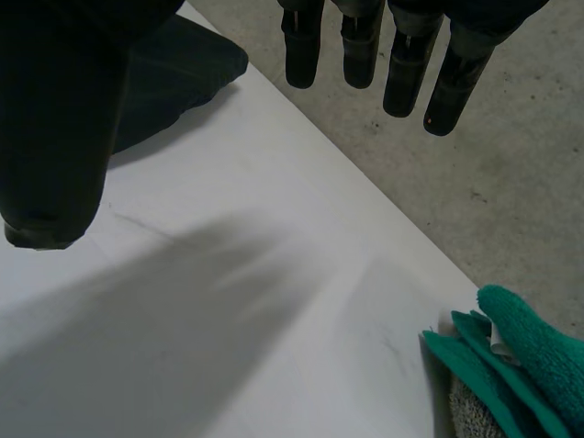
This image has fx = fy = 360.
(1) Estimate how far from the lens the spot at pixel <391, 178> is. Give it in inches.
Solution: The camera is 25.6 in from the spot at pixel <391, 178>.
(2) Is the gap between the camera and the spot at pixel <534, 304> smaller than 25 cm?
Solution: no
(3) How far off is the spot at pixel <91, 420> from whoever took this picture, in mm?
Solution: 133 mm from the camera.
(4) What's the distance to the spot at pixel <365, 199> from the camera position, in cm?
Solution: The depth is 54.9 cm.
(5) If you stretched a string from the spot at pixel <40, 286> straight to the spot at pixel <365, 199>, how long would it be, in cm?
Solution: approx 45.5 cm
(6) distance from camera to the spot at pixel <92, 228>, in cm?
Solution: I'd say 19.2 cm.
